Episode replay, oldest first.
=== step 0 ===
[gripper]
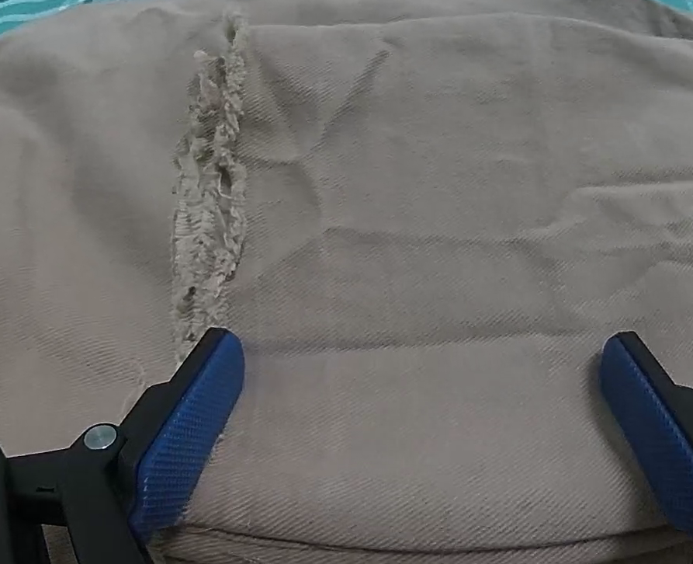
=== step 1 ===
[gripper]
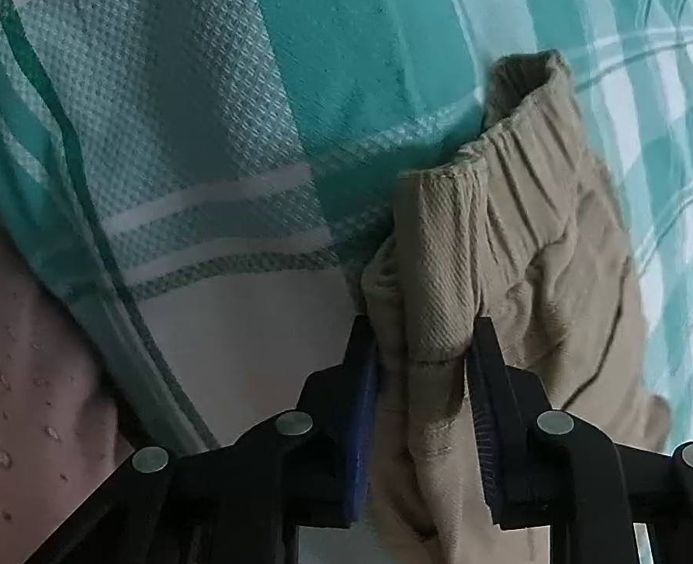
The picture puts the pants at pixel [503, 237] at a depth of 13.1 centimeters.
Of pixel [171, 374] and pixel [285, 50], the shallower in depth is pixel [285, 50].
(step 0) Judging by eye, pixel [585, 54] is 13.2 centimeters from the camera.
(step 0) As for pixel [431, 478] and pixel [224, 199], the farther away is pixel [224, 199].
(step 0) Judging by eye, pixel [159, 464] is 8.0 centimeters from the camera.
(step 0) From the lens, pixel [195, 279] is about 12.1 centimeters away.
